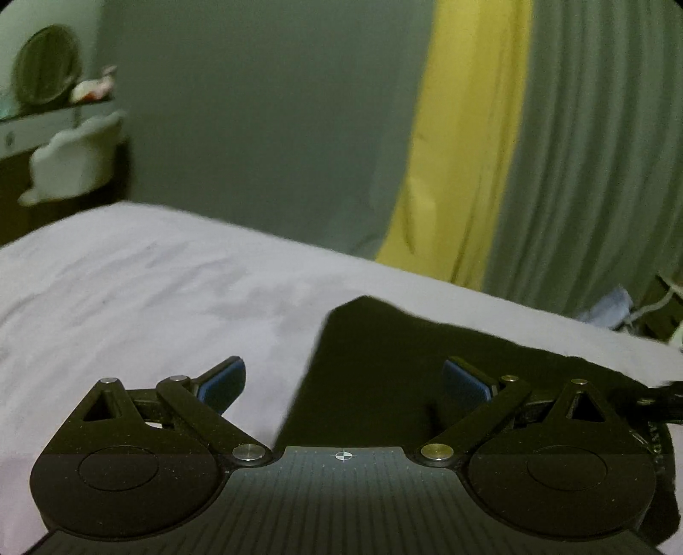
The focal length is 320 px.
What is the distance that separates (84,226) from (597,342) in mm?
932

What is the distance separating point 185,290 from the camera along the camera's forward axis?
34.2cm

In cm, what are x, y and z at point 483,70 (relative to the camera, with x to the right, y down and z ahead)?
(42.8, -67.8, 75.3)

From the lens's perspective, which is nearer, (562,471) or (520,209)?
(562,471)

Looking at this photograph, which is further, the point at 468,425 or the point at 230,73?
the point at 230,73

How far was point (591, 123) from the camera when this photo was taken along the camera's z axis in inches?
30.53

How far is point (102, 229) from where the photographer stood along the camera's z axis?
425 mm

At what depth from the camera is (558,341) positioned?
411mm

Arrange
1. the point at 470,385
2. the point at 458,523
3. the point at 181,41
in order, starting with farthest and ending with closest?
1. the point at 181,41
2. the point at 470,385
3. the point at 458,523

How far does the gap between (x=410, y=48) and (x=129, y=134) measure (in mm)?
1317

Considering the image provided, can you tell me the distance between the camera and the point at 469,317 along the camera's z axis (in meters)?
0.431

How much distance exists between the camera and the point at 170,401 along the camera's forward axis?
0.079 metres

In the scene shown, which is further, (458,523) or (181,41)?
(181,41)

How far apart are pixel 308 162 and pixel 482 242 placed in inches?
26.00

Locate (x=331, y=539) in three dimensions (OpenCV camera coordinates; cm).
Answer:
(-0.2, 4.0, 3.9)

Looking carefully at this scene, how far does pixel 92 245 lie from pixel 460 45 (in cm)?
107.6

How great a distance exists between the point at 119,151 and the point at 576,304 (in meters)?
2.263

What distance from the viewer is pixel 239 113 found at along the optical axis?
100.6cm

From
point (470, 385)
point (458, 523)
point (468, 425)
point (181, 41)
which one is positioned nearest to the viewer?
point (458, 523)

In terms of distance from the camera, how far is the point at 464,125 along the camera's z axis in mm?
842

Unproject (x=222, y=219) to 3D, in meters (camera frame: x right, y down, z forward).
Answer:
(-0.509, -0.285, 1.225)

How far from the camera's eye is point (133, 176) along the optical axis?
1.250 m

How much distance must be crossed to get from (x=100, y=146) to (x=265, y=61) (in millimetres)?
752
